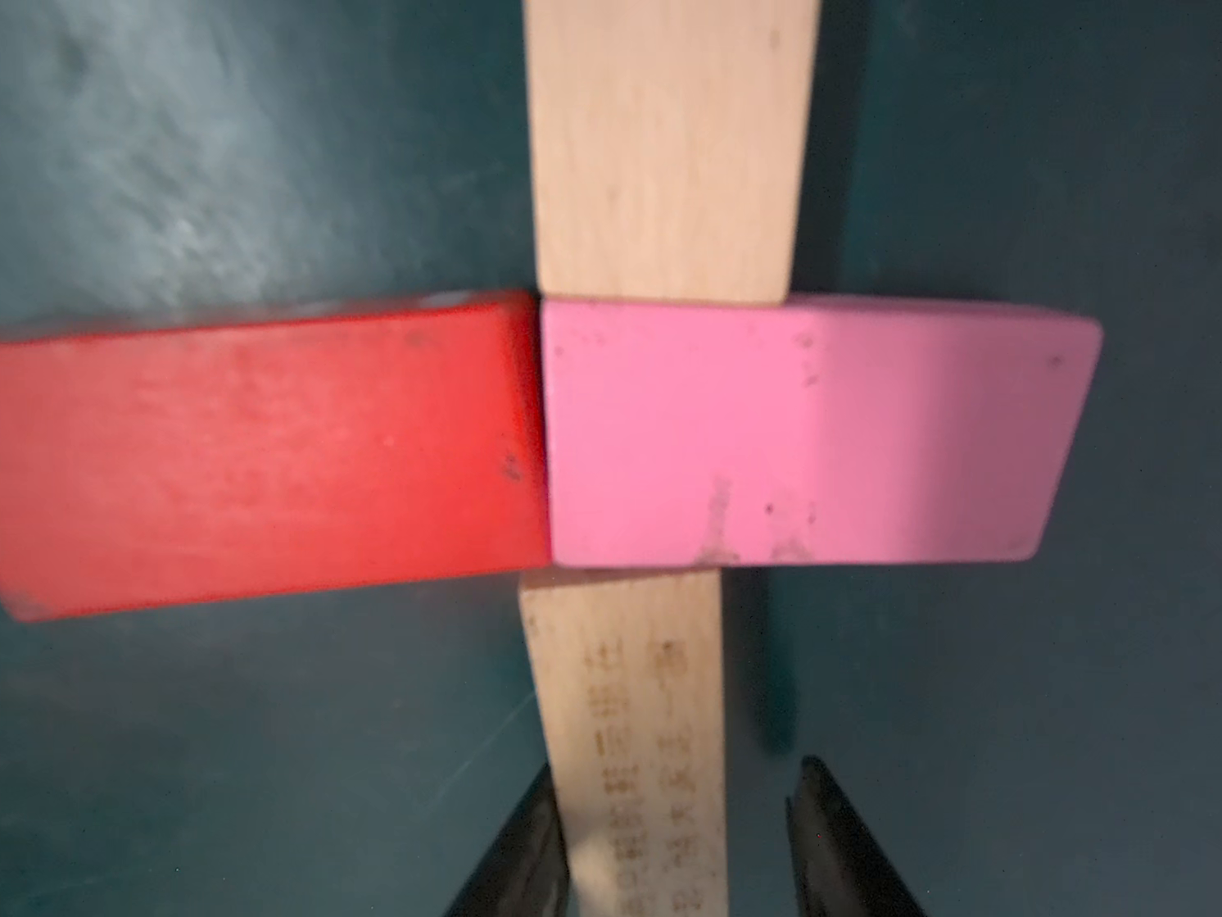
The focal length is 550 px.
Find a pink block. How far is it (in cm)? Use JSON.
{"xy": [822, 428], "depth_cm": 6.2}
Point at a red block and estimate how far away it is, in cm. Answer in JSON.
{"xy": [173, 465], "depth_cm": 5.7}
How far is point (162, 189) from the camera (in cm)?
6.2
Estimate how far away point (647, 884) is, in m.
0.09
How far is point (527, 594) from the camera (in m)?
0.07
